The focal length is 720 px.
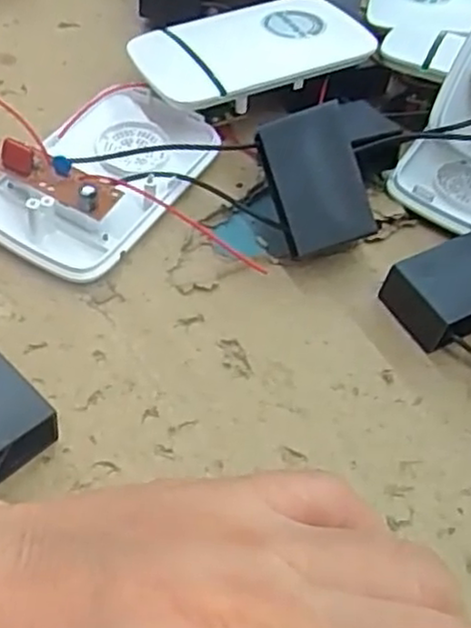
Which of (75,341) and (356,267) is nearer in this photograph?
(75,341)

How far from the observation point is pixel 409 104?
0.312 m

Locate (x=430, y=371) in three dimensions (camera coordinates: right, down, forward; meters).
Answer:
(0.065, 0.020, 0.247)

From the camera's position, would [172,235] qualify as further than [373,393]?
Yes

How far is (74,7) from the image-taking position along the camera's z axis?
13.84 inches

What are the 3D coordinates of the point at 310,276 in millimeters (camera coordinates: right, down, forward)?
(27, -13, 265)

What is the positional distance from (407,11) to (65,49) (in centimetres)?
16.2

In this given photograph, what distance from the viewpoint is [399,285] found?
0.253 metres

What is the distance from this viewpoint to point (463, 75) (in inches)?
10.54

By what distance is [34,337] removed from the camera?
0.778 feet

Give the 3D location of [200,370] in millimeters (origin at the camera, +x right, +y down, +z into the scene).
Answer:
(-12, 19, 238)

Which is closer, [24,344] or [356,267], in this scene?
[24,344]

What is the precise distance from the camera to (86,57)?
0.326m

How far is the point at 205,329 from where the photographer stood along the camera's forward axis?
247mm

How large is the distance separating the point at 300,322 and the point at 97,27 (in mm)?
185

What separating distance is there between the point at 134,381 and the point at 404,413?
88 mm

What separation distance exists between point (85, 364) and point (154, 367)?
0.022 meters

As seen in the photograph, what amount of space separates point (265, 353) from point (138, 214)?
0.231 ft

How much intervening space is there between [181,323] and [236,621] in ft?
0.479

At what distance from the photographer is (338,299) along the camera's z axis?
26.1 cm

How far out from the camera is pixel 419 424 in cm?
23.5
